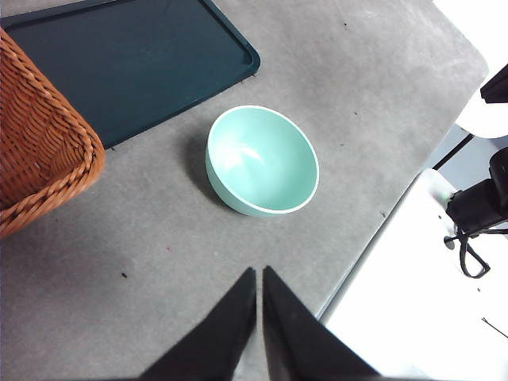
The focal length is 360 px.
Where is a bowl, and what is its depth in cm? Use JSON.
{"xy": [262, 160], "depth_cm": 41.6}
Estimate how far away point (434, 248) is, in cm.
47.8
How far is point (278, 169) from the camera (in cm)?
40.8
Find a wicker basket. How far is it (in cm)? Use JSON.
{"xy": [51, 152], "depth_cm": 29.1}
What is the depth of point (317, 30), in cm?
58.3
